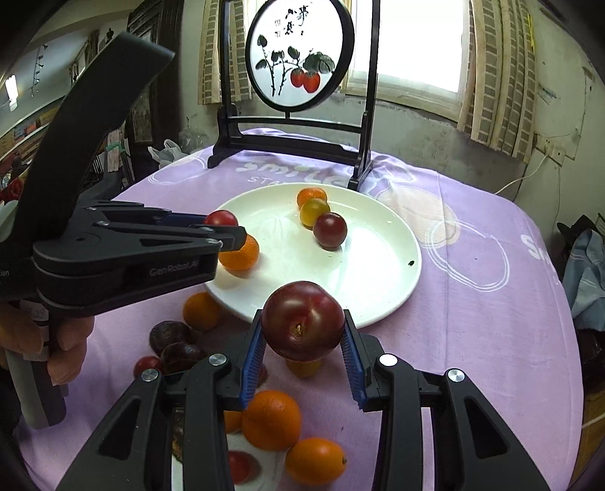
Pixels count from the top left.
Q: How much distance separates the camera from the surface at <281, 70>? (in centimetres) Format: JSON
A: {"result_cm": 36.3}
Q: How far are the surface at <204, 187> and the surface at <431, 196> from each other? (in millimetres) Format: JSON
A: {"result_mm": 425}
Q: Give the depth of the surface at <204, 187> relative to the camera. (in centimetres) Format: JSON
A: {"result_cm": 40.1}
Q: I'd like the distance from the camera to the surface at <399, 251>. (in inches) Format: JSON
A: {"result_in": 10.5}
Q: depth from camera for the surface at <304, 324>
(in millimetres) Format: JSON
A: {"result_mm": 91}
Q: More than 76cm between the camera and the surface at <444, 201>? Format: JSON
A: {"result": false}
